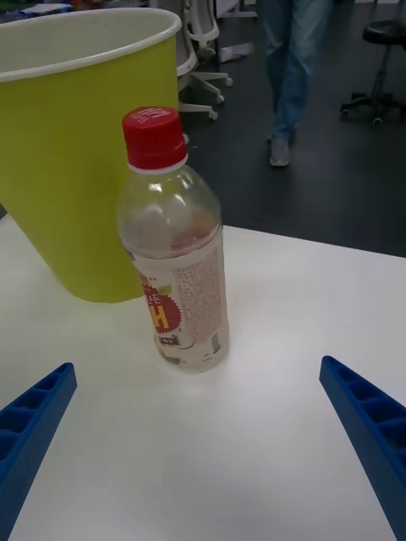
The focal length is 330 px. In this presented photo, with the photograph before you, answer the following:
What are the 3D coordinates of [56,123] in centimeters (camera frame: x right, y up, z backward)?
(-9.1, 9.5, -20.9)

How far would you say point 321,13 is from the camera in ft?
5.069

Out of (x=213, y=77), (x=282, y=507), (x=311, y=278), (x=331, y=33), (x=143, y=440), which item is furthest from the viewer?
(x=331, y=33)

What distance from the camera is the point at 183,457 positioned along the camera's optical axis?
0.247 metres

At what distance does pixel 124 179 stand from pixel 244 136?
2180 millimetres

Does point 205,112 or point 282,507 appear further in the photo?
point 205,112

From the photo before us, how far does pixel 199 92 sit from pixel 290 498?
10.221ft

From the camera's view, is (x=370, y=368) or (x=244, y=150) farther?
(x=244, y=150)

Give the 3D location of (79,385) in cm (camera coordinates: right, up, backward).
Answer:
(-10.7, -10.0, -29.6)

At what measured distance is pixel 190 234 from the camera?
189mm

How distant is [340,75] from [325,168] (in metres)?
1.658

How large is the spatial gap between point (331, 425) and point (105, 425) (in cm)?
17.9

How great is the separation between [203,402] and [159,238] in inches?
6.17

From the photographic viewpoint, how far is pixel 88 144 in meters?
0.225

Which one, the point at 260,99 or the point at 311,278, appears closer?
the point at 311,278

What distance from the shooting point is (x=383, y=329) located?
0.311 metres

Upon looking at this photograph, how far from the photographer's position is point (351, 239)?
56.91 inches

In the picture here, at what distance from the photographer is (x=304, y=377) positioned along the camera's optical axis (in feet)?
0.930

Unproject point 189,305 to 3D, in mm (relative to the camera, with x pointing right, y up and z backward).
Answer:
(-7, -22, -227)

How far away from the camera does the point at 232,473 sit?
0.776ft

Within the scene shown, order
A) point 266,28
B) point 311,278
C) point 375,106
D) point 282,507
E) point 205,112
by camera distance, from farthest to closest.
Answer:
point 205,112 > point 375,106 > point 266,28 > point 311,278 > point 282,507

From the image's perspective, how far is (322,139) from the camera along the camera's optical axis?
2116 mm

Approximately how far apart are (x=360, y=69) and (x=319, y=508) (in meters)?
3.700
